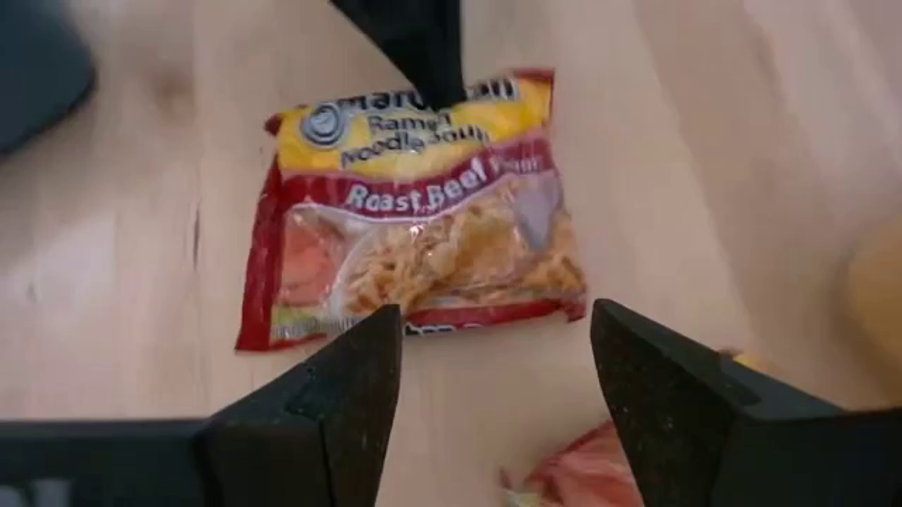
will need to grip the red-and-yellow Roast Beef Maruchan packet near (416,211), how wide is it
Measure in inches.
5.8 inches
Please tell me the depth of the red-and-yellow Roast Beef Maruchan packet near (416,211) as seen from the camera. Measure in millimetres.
202 millimetres
